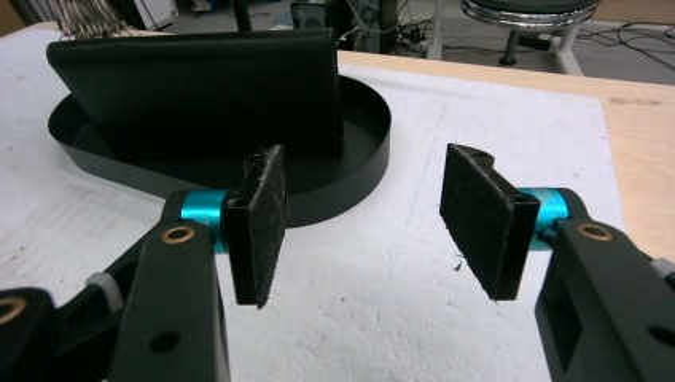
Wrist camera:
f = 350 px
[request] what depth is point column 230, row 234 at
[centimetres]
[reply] 8 cm
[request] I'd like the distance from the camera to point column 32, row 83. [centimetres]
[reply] 41 cm
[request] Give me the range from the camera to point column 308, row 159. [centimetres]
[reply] 27 cm
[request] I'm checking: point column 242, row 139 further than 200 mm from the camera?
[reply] yes
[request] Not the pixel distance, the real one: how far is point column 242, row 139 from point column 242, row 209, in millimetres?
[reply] 194 mm
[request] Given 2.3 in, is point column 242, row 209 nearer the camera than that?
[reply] no
